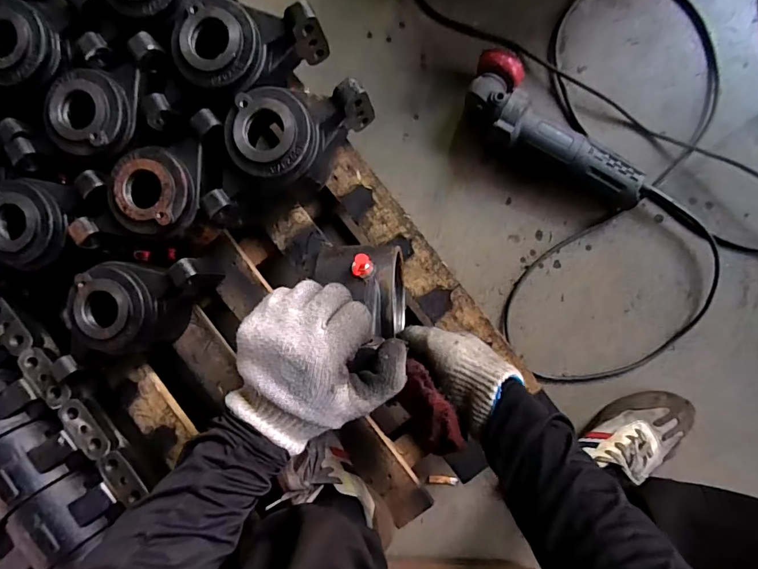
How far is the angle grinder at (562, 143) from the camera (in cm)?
59.0
